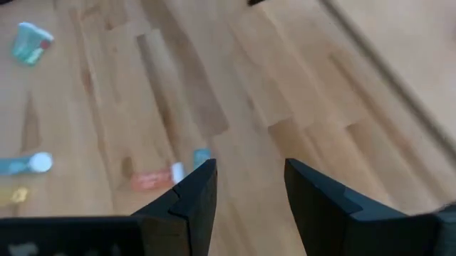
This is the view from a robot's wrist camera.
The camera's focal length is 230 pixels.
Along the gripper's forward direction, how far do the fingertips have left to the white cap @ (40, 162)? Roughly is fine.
18 cm
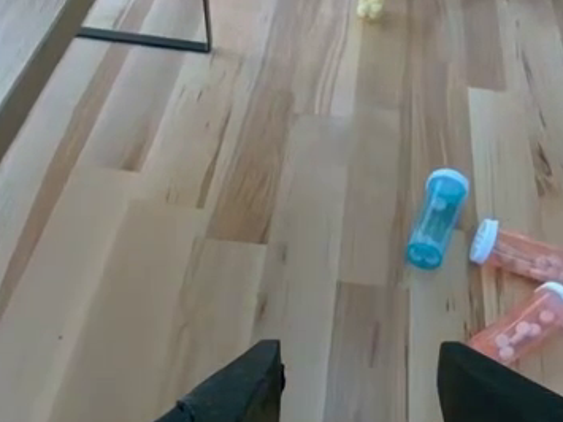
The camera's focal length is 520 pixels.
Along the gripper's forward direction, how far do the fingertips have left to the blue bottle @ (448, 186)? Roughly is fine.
23 cm
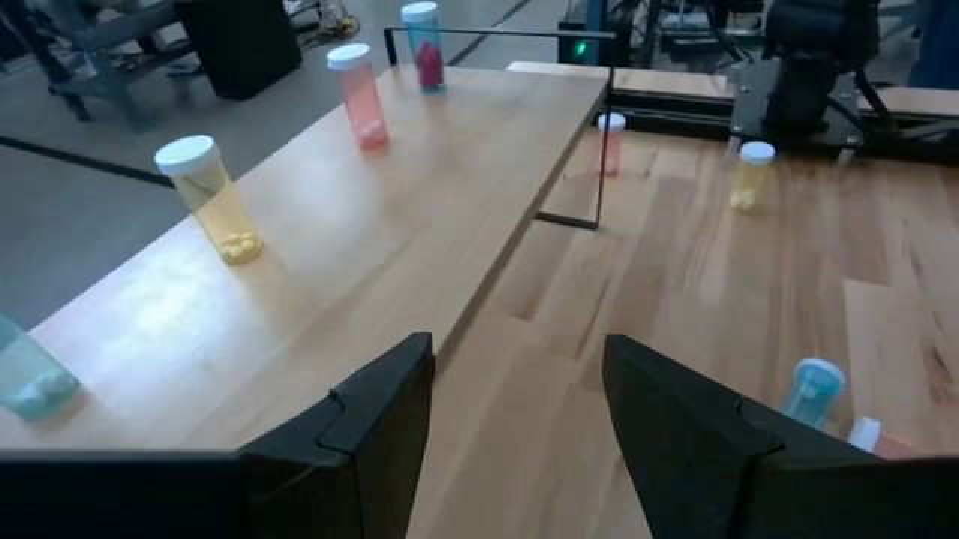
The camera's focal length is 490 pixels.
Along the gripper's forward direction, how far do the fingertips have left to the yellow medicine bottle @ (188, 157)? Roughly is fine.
13 cm
